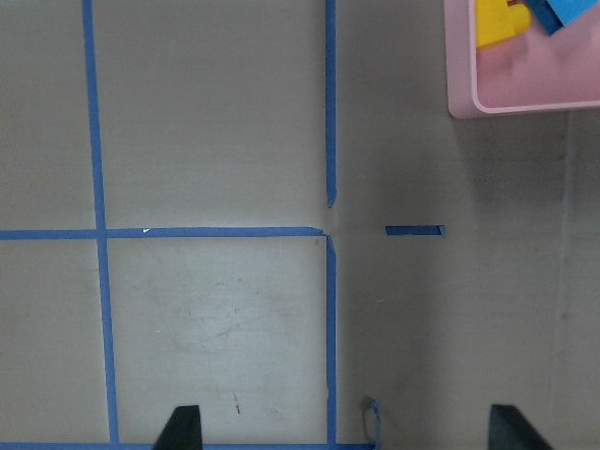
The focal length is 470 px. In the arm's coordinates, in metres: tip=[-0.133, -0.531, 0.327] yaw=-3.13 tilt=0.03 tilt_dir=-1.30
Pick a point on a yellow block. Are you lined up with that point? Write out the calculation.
Yellow block: pixel (502, 21)
Spot straight below the gripper: (329, 272)
Offset right in the picture ≈ 0.161 m
Offset up in the picture ≈ 0.233 m
Picture right, in the arm's axes = (cos(yaw), sin(yaw)) = (cos(-3.13), sin(-3.13)) = (-1.000, -0.012)
Picture up, in the arm's axes = (-sin(yaw), cos(yaw)) = (0.012, -1.000)
Move = offset right × picture right + offset up × picture up = 0.161 × (-1.000, -0.012) + 0.233 × (0.012, -1.000) = (-0.158, -0.235) m
New position = tip + move = (-0.133, -0.531) + (-0.158, -0.235) = (-0.291, -0.766) m
Length of the move = √((-0.158)² + (-0.235)²) = 0.283 m
Lined up (within 0.02 m)? 0.283 ≥ 0.02, so no
